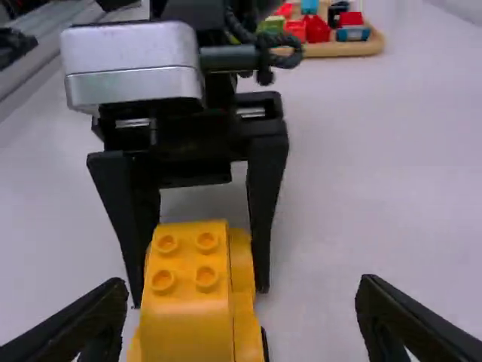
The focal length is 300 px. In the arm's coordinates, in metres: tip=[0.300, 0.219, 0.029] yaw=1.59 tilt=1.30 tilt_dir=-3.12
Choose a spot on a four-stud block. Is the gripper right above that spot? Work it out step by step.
Four-stud block: at (192, 264)
Spot straight below the gripper: (247, 338)
Error right in the picture ≈ -0.021 m
Error up in the picture ≈ 0.019 m
Picture right, in the arm's axes = (cos(yaw), sin(yaw)) = (cos(1.59), sin(1.59)) = (-0.019, 1.000)
Picture up, in the arm's axes = (-sin(yaw), cos(yaw)) = (-1.000, -0.019)
Move = error right × picture right + error up × picture up = -0.021 × (-0.019, 1.000) + 0.019 × (-1.000, -0.019) = (-0.019, -0.021) m
New position = tip + move = (0.300, 0.219) + (-0.019, -0.021) = (0.281, 0.198) m
Length of the move = √((-0.019)² + (-0.021)²) = 0.028 m
Lined up (within 0.02 m)? 0.028 ≥ 0.02, so no
